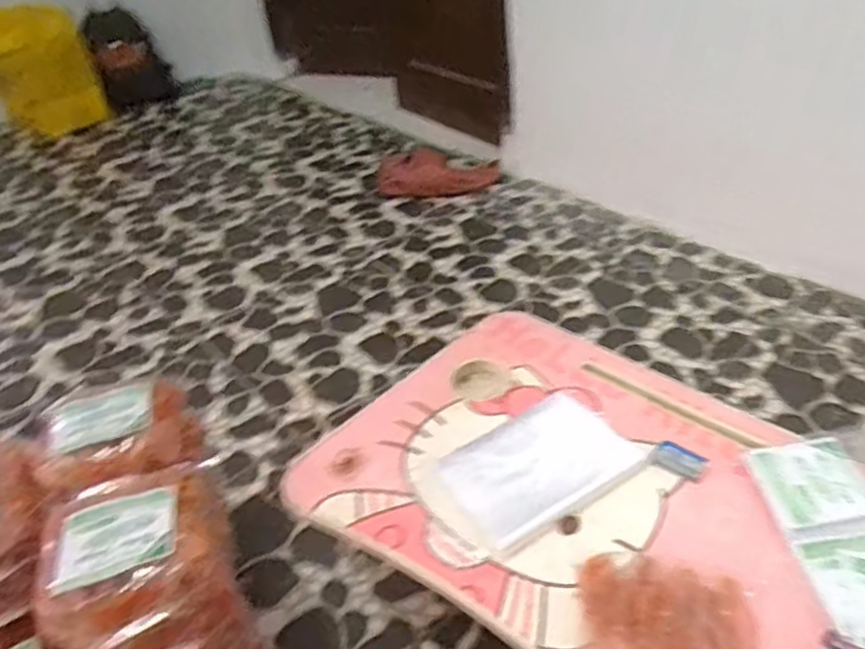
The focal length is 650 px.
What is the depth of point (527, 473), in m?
0.686
